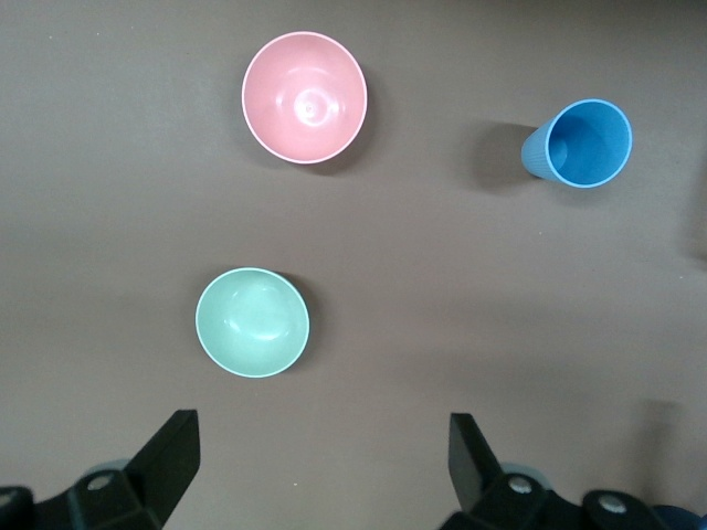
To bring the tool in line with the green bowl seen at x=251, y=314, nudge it left.
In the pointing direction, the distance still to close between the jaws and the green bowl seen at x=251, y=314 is 38.6 cm.
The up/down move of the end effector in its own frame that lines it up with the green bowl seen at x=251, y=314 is 4.6 cm down.
